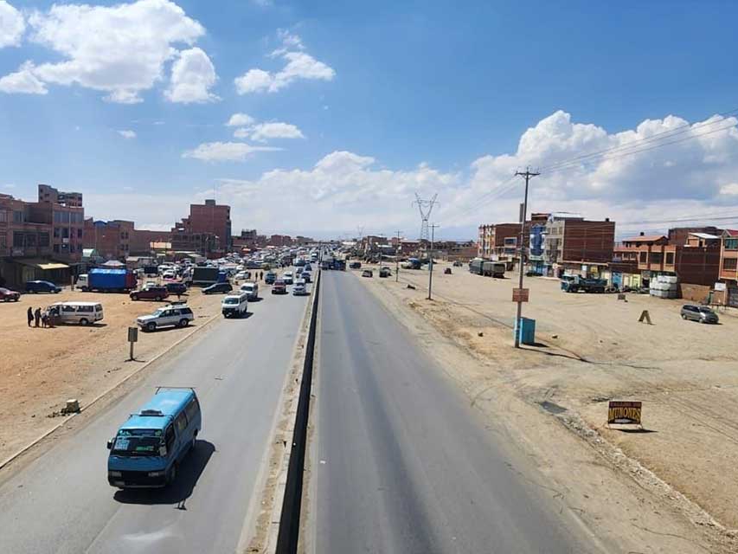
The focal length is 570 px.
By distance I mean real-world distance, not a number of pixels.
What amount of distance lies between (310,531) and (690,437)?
49.2ft

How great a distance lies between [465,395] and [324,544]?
14.4 m

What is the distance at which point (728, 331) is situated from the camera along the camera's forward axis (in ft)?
162

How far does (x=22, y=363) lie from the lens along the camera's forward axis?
92.0 feet

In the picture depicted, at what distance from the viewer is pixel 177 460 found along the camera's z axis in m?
13.7

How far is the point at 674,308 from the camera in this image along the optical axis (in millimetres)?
66357

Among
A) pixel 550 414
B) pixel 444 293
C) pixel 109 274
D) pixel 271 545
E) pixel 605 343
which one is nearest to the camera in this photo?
pixel 271 545

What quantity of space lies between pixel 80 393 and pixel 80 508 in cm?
1179

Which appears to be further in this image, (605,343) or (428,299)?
(428,299)

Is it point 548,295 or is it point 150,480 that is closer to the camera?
point 150,480

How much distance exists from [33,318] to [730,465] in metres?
43.9

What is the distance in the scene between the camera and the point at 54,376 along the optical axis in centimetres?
2539

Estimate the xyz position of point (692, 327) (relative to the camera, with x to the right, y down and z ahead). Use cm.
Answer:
(2697, 426, 5100)

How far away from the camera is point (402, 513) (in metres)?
12.9

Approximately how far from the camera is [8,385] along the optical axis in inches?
930

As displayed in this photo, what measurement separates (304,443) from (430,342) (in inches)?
901

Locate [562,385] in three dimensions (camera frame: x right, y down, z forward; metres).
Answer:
(9.04, 5.13, 28.06)

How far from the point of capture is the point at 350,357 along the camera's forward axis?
104 ft

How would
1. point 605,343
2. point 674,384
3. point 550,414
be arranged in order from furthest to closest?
1. point 605,343
2. point 674,384
3. point 550,414

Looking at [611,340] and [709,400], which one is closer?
[709,400]

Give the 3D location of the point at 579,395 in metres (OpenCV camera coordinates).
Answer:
(9.20, 5.23, 26.39)

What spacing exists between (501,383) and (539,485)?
12.5 m

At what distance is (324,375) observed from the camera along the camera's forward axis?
26.8 m
